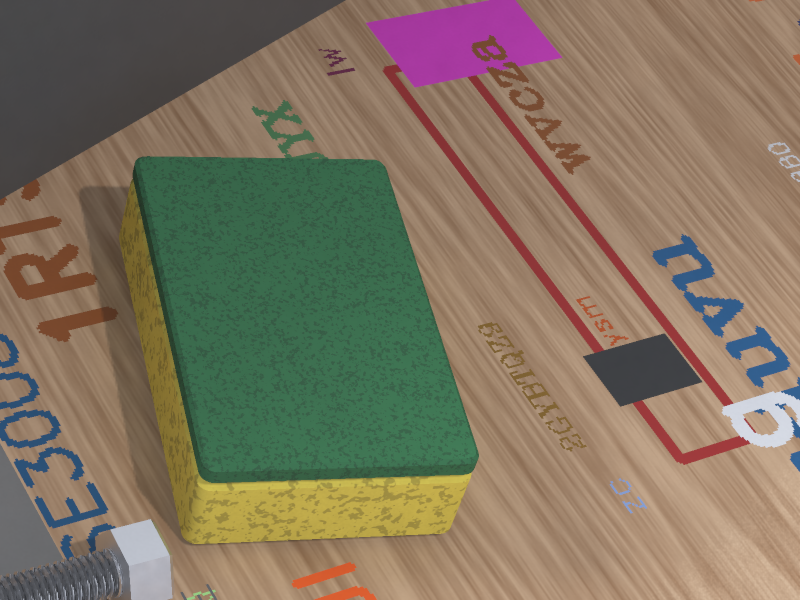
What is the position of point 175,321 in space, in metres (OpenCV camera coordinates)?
(-0.054, 0.005, 0.559)

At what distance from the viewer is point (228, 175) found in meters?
0.60

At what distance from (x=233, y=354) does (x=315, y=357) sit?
2.0 centimetres

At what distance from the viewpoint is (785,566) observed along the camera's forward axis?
0.59 m

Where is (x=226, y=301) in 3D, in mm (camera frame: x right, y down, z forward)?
(-43, 0, 568)

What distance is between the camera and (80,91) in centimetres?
61.5

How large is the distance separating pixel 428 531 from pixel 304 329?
5.8cm

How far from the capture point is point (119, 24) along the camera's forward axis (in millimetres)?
610

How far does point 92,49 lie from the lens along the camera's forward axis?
60.7 centimetres

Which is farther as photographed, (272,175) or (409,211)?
(409,211)

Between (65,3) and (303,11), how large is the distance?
0.12m

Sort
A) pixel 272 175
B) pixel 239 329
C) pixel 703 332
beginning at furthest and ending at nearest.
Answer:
1. pixel 703 332
2. pixel 272 175
3. pixel 239 329

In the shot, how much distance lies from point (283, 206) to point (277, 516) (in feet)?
0.29

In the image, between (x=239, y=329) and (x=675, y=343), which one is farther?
(x=675, y=343)

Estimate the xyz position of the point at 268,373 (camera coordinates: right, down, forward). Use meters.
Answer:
(-0.032, 0.018, 0.554)

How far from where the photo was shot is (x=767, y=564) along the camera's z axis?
23.27 inches

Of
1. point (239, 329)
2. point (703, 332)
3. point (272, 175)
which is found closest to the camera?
point (239, 329)

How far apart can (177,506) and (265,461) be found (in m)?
0.03

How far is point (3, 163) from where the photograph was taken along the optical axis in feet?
1.99

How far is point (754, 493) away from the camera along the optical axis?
0.61m

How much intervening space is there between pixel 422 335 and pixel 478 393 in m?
0.04

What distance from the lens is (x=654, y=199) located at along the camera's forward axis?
68.1cm

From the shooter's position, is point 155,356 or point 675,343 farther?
point 675,343
